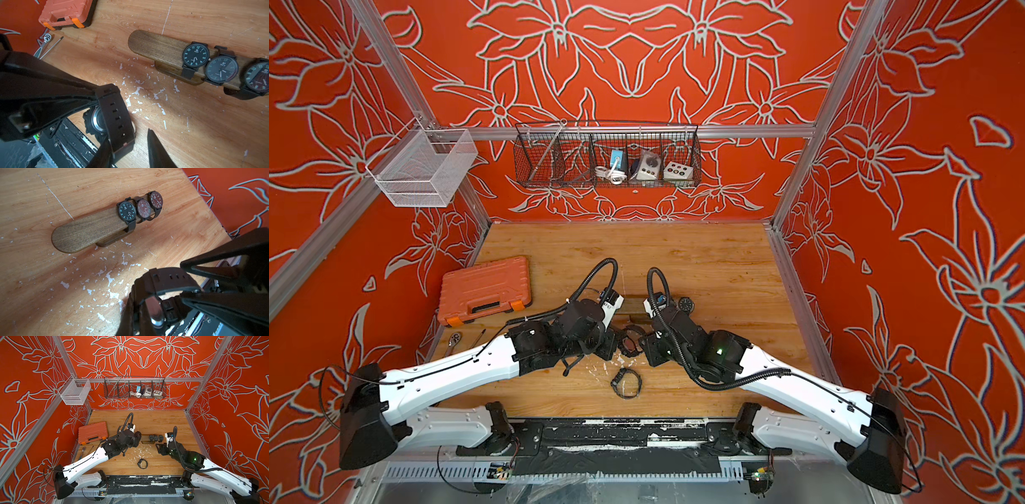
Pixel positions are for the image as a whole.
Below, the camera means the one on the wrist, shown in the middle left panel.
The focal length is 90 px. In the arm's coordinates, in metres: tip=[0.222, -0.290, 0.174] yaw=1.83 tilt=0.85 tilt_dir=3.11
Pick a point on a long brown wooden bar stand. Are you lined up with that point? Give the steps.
Long brown wooden bar stand: pixel (87, 232)
Going straight down, the gripper lands at: (117, 291)
Error right in the picture: about -0.070 m
Error up in the picture: about 0.103 m
Picture right, in the arm's axes = (cos(yaw), sin(yaw)) = (cos(1.83), sin(1.83)) = (-0.256, 0.967)
Picture up, in the arm's axes = (-sin(yaw), cos(yaw)) = (-0.967, -0.256)
Move = error right * picture right + error up * picture up = -0.070 * (-0.256, 0.967) + 0.103 * (-0.967, -0.256) = (-0.082, -0.094) m
New position = tip + move = (0.222, -0.290) + (-0.082, -0.094) = (0.140, -0.384) m
Length of the move = sqrt((-0.082)^2 + (-0.094)^2) = 0.125 m
Lined up (within 0.02 m)? 0.125 >= 0.02, so no
